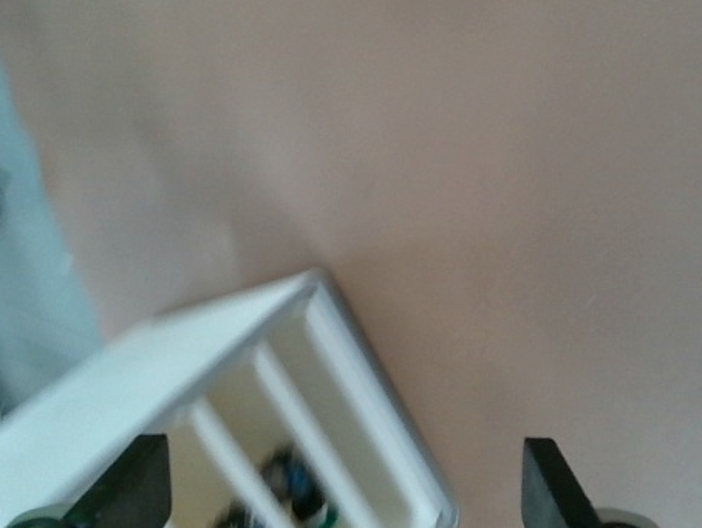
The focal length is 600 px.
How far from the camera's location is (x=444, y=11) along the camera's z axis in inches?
13.83

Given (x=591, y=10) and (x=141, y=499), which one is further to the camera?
(x=591, y=10)

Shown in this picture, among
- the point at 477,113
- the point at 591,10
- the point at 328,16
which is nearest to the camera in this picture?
the point at 591,10

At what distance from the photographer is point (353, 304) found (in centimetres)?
52.4

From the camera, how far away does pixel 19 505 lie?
360mm

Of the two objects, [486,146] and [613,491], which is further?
[613,491]

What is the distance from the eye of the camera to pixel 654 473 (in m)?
0.421

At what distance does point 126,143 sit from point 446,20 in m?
0.382

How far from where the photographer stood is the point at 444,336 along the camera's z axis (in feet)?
1.572

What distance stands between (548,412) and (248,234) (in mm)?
305

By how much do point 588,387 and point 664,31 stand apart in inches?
9.59

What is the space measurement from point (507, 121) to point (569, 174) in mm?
49

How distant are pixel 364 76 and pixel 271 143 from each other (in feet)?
0.378

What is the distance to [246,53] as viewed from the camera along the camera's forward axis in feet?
1.508

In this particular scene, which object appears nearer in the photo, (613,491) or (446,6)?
(446,6)

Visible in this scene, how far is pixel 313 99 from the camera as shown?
44.3 centimetres

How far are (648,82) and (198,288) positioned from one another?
0.495 m

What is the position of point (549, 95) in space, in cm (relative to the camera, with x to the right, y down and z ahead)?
(11.5, -9.8, 33.8)

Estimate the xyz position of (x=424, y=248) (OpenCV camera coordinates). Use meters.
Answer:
(0.055, -0.012, 0.448)

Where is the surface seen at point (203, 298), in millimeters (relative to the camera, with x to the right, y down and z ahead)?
(-159, 36, 662)

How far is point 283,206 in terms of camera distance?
1.696ft

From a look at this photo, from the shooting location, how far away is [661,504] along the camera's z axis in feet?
1.412

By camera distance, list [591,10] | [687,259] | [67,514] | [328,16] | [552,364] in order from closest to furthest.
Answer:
1. [67,514]
2. [591,10]
3. [687,259]
4. [328,16]
5. [552,364]
